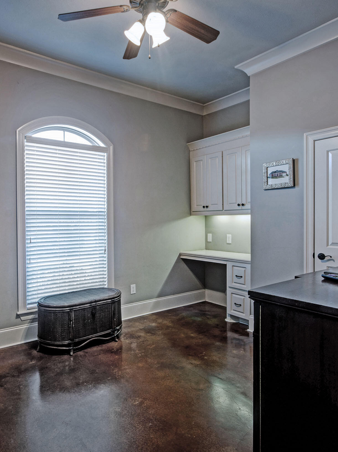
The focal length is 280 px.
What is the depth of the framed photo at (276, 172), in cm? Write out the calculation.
Edges: (262, 174), (294, 174)
Real span: about 32.0 cm
Span in pixels = 294 - 262 = 32 px
Depth = focal length * real span / span in pixels = 280 * 32.0 / 32 = 280.0 cm
